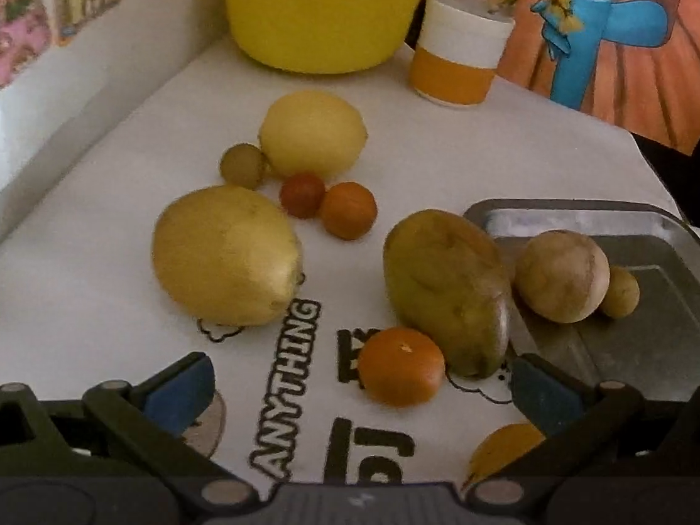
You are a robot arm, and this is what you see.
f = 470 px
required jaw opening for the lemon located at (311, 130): 6.1 cm
